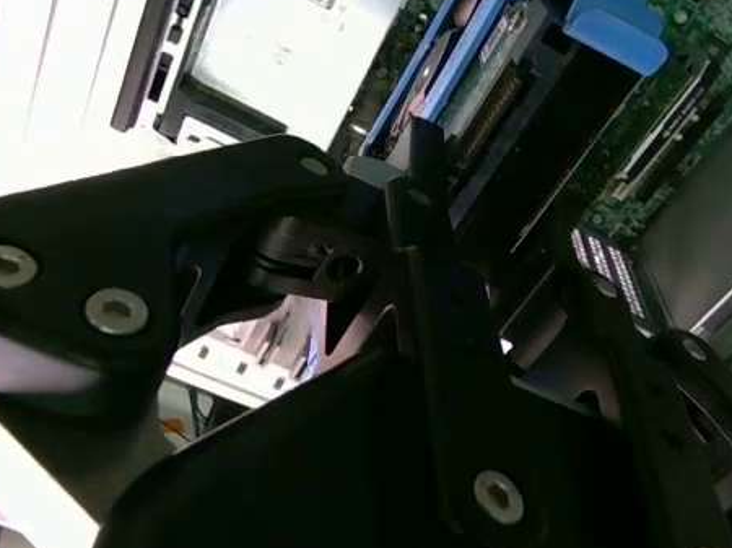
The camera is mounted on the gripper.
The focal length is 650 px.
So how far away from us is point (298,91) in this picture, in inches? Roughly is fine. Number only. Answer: 12
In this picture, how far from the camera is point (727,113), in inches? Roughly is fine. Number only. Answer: 17
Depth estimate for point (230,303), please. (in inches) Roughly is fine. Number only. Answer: 4
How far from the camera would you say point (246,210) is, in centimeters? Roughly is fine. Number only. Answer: 9
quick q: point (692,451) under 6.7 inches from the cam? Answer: Yes
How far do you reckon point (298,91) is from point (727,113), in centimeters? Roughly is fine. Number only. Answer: 31
